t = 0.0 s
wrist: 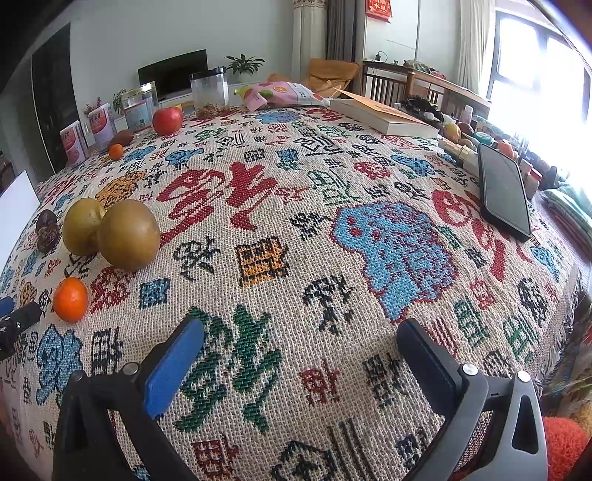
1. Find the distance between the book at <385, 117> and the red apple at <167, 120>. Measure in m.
0.400 metres.
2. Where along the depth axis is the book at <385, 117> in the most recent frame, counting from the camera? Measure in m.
0.311 metres.
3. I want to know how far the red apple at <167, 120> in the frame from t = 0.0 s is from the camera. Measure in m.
0.331 metres.
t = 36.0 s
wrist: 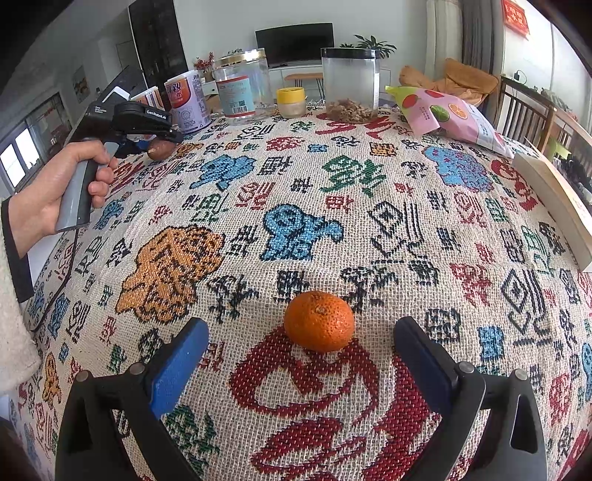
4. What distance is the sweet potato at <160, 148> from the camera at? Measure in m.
0.260 metres.
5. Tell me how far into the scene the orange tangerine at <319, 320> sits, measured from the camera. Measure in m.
0.090 metres.
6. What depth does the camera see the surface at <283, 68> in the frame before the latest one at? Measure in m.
2.087 metres.
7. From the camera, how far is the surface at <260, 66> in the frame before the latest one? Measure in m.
1.994 metres.
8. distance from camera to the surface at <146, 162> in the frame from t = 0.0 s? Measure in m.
0.263 metres.
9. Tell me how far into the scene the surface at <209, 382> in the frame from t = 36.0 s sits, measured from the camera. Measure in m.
0.100 metres.
